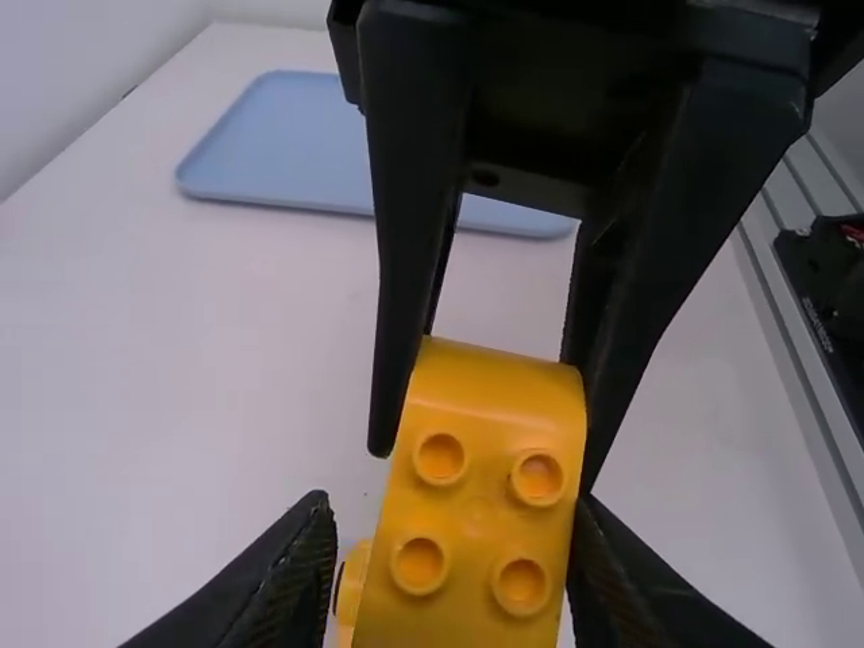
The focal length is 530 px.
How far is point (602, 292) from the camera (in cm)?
12.6
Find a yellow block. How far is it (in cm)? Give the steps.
Position in the image: (466, 570)
Edges: (387, 492), (572, 523)
Span in pixels = √((572 − 387)² + (523 − 492)²) = 188 px
True span ≈ 3.1 cm
Distance = focal length × true span ÷ span in pixels = 530 × 3.1 ÷ 188 = 8.7 cm
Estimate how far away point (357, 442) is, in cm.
32.9
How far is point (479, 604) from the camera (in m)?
0.081
